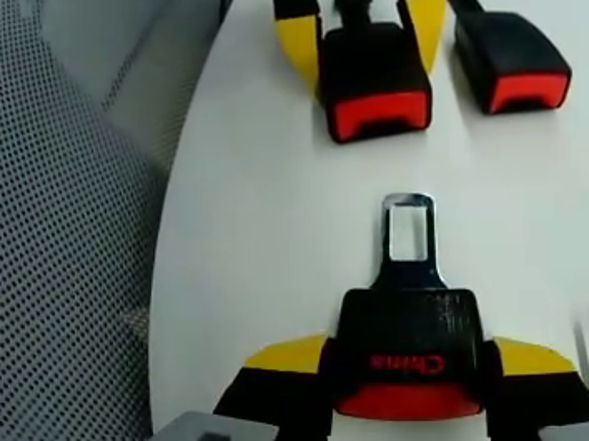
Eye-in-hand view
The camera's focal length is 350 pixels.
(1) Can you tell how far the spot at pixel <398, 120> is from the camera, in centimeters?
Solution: Around 16.2 cm.
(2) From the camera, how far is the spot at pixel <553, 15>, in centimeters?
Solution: Close to 18.6 cm.
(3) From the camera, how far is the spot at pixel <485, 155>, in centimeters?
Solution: The camera is 15.4 cm from the spot at pixel <485, 155>.
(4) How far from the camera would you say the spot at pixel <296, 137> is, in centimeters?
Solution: Somewhere near 18.7 cm.
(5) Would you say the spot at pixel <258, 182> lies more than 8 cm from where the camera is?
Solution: yes
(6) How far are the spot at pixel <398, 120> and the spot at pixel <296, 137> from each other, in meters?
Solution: Close to 0.056 m.
